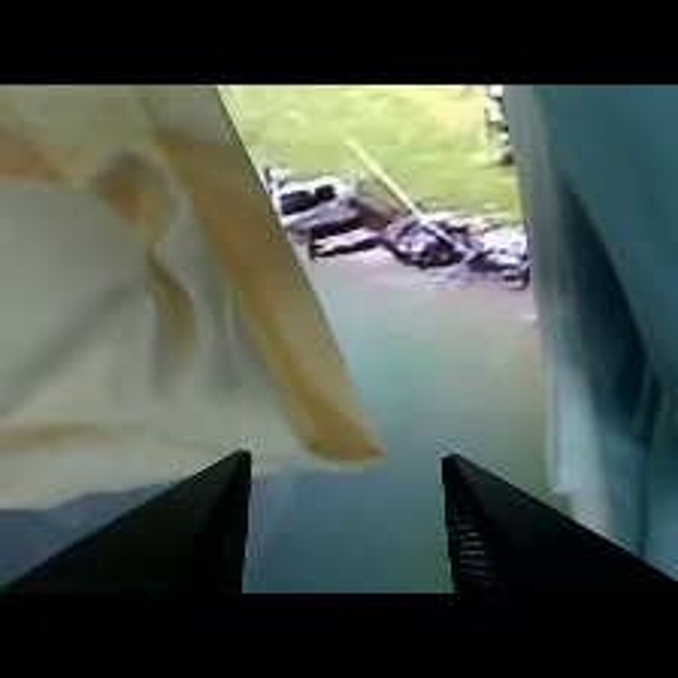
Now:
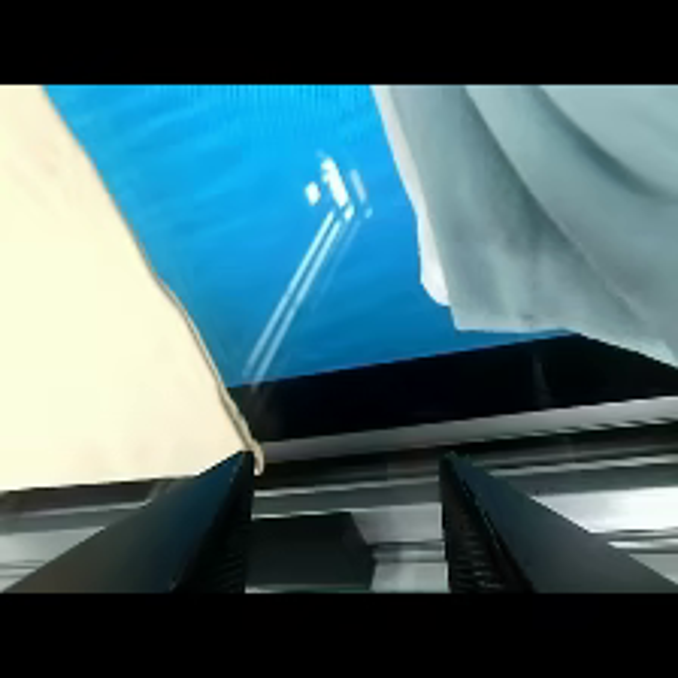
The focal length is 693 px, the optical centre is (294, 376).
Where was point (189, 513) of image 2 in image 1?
on the gripper
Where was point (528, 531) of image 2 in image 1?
on the gripper
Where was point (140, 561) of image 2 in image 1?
on the gripper
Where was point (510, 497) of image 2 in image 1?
on the gripper
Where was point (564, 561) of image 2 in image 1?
on the gripper
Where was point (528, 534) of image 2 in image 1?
on the gripper
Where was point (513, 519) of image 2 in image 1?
on the gripper
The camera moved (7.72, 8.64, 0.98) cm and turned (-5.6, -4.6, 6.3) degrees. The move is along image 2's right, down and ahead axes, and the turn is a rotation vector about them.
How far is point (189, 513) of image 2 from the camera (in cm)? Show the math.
Same point in image 1: it moves with the camera, so can't triangulate
Estimated depth ≈ 13.2 cm
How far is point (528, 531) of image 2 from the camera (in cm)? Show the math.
Same point in image 1: it moves with the camera, so can't triangulate
Estimated depth ≈ 12.7 cm
